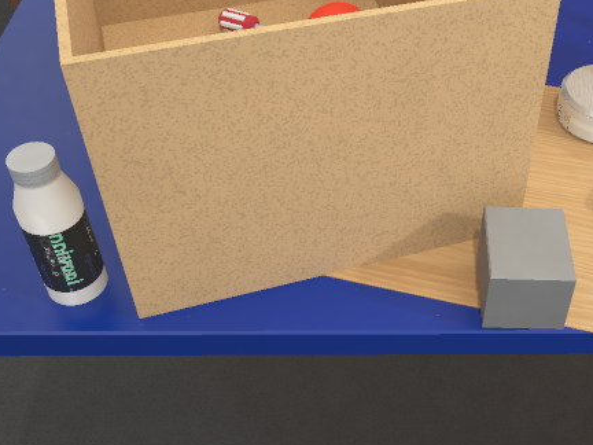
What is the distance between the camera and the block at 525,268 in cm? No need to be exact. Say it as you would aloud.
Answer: fifty-five centimetres
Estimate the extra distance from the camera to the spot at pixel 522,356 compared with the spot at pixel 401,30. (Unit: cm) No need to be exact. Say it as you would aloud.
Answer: one hundred six centimetres
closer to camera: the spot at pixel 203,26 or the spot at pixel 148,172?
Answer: the spot at pixel 148,172
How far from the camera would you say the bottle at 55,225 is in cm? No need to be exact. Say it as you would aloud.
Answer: fifty-eight centimetres
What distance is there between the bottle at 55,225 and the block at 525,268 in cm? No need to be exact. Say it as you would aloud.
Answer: thirty-two centimetres
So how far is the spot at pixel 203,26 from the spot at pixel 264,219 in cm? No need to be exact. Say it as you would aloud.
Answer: thirty-seven centimetres
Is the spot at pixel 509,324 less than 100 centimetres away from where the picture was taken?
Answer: yes
